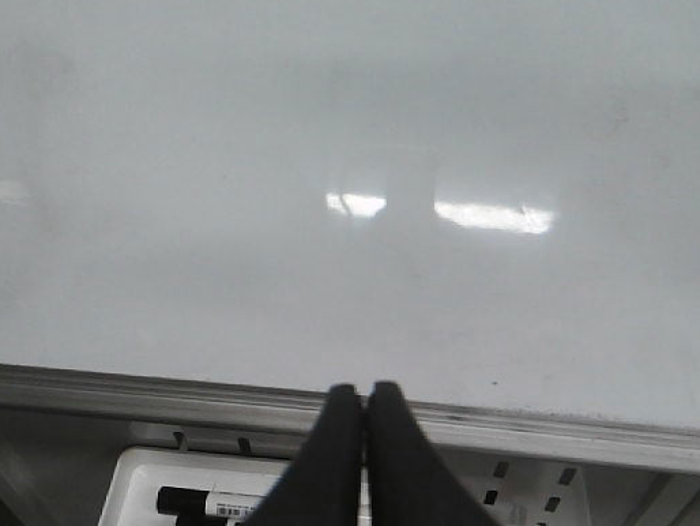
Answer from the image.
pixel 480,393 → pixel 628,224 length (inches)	3.7
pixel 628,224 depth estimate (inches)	10.7
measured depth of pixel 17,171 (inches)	11.5
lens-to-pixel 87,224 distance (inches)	11.5
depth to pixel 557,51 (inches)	10.3
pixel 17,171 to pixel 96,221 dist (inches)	1.6
